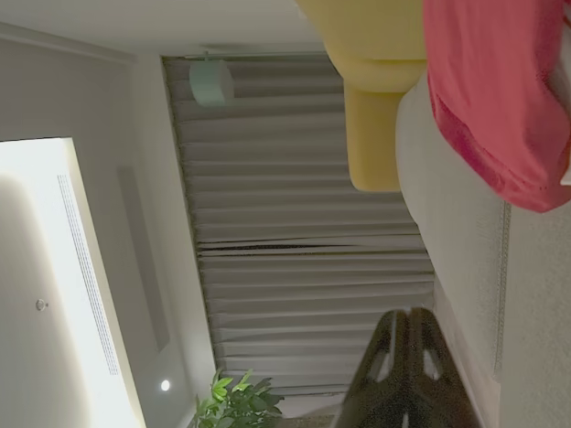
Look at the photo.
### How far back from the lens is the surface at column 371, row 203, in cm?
Around 368.9 centimetres

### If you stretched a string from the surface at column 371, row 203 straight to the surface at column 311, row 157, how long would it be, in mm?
Around 583 millimetres

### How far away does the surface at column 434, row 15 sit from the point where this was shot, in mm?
Around 245 millimetres

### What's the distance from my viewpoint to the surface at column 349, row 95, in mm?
Around 2770 millimetres

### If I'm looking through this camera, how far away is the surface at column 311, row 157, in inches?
Around 146.6 inches

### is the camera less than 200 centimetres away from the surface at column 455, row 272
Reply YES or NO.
YES

